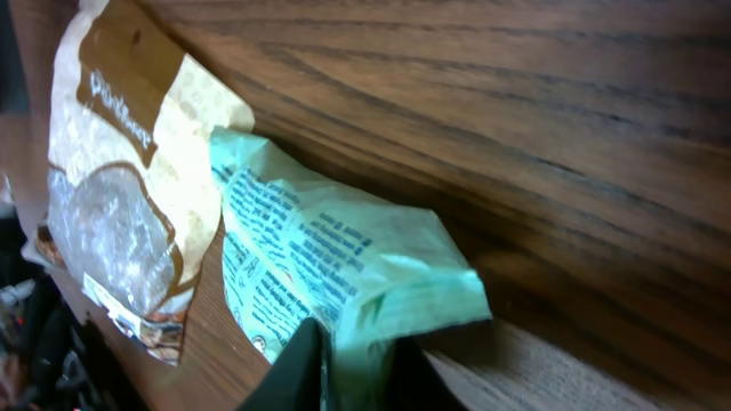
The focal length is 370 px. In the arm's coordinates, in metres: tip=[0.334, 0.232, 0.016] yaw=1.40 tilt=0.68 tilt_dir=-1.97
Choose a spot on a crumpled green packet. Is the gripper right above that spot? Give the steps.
Crumpled green packet: pixel (331, 251)
Going straight down, the gripper lands at: (415, 297)
Error right in the image ≈ -0.005 m
Error up in the image ≈ 0.024 m
Image right, in the arm's axes = (cos(yaw), sin(yaw)) = (cos(1.40), sin(1.40)) = (0.170, 0.985)
Image up, in the arm's axes = (-sin(yaw), cos(yaw)) = (-0.985, 0.170)
Move = error right × image right + error up × image up = -0.005 × (0.170, 0.985) + 0.024 × (-0.985, 0.170) = (-0.024, -0.001) m
New position = tip + move = (0.334, 0.232) + (-0.024, -0.001) = (0.310, 0.231) m
Distance to move = √((-0.024)² + (-0.001)²) = 0.024 m
Lined up (within 0.02 m)? 0.024 ≥ 0.02, so no
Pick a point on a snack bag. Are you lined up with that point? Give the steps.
Snack bag: pixel (114, 182)
Going straight down, the gripper lands at: (415, 297)
Error right in the image ≈ -0.178 m
Error up in the image ≈ 0.014 m
Image right, in the arm's axes = (cos(yaw), sin(yaw)) = (cos(1.40), sin(1.40)) = (0.170, 0.985)
Image up, in the arm's axes = (-sin(yaw), cos(yaw)) = (-0.985, 0.170)
Move = error right × image right + error up × image up = -0.178 × (0.170, 0.985) + 0.014 × (-0.985, 0.170) = (-0.044, -0.173) m
New position = tip + move = (0.334, 0.232) + (-0.044, -0.173) = (0.290, 0.059) m
Distance to move = √((-0.044)² + (-0.173)²) = 0.179 m
Lined up (within 0.02 m)? 0.179 ≥ 0.02, so no
